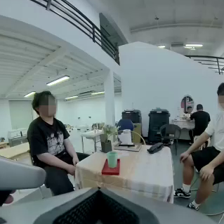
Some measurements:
Measured point to point, the surface at <54, 72> and the cup seen at <112, 158> are 3.60 metres apart.
Comparing the cup seen at <112, 158> and the surface at <66, 152>, the more distant object is the surface at <66, 152>.
The surface at <54, 72> lies at roughly 3.19 metres from the camera.
